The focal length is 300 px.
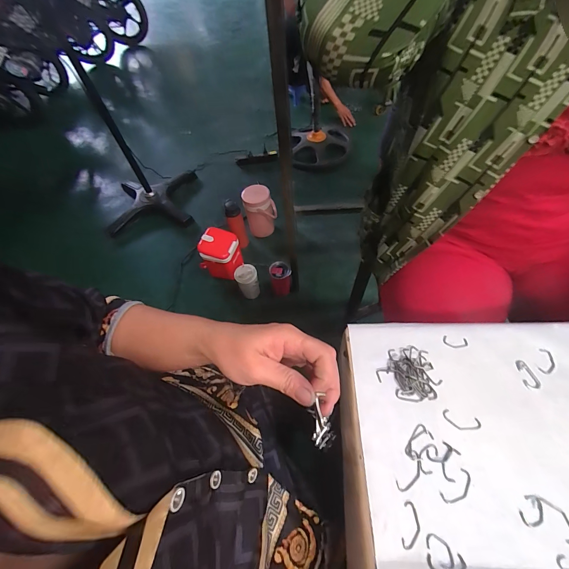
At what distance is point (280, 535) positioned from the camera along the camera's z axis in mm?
366

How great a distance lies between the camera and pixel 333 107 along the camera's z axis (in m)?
2.477

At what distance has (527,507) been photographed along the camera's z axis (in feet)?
1.064

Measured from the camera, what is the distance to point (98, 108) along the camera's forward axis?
1.326 meters

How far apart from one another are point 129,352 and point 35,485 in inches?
7.60

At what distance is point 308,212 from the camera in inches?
50.38

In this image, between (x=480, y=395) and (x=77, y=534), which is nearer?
(x=77, y=534)

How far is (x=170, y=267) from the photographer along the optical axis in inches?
67.96

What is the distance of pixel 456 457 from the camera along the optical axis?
0.351m

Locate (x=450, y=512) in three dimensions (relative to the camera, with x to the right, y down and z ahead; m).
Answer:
(0.174, 0.238, 0.327)

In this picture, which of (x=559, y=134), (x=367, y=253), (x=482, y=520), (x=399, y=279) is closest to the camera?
(x=482, y=520)

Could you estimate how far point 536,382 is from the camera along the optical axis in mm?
388

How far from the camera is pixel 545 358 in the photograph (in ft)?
1.322

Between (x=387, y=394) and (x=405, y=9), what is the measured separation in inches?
15.25

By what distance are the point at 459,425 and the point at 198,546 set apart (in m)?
0.313

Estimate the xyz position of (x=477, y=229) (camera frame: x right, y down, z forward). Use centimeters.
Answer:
(32.0, -9.3, 49.8)

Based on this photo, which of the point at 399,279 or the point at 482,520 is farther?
the point at 399,279

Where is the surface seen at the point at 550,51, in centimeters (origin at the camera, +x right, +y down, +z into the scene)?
(31.3, -27.5, 34.8)

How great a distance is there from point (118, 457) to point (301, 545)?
0.977 ft

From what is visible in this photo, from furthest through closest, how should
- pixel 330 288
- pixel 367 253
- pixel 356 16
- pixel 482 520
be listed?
pixel 330 288 → pixel 367 253 → pixel 482 520 → pixel 356 16

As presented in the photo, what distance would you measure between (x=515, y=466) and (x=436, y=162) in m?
0.399

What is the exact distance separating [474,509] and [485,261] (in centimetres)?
37.9
